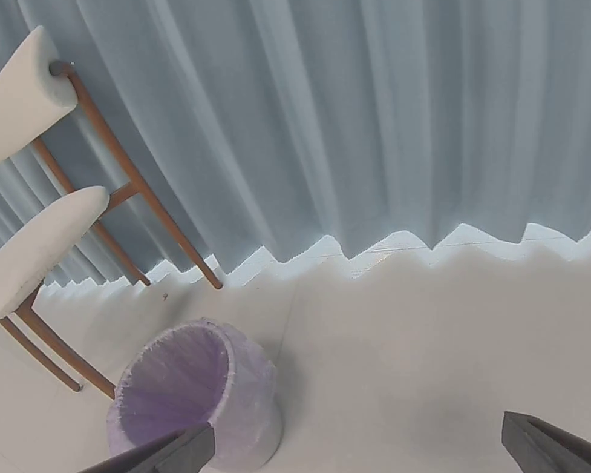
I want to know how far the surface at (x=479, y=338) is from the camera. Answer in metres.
0.550 m
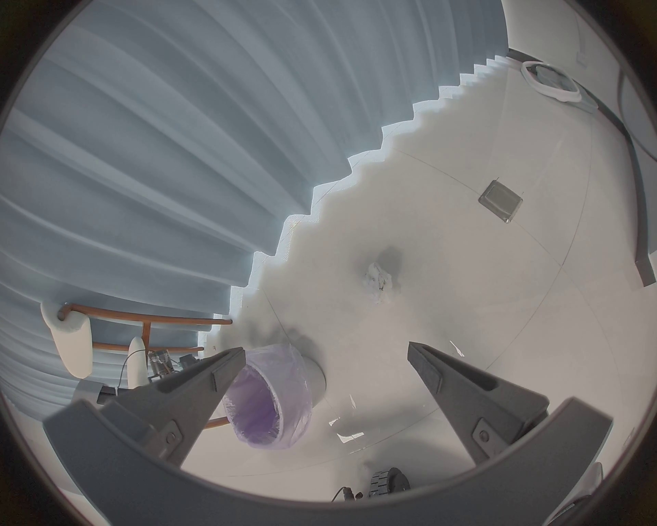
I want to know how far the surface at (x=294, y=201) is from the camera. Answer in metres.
0.613 m
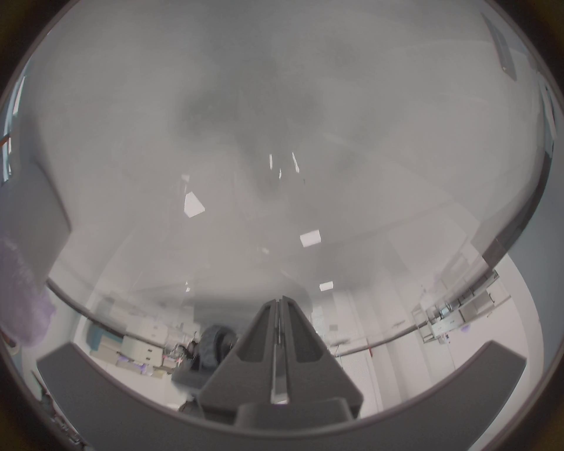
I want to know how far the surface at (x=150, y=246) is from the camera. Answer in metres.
0.161 m
